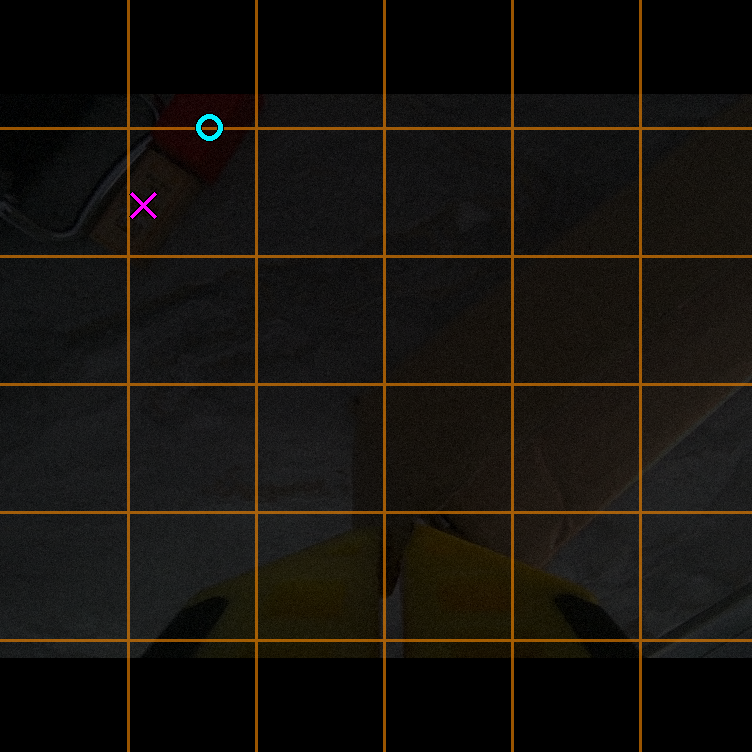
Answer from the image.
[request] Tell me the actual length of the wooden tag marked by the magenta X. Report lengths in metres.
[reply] 0.060 m
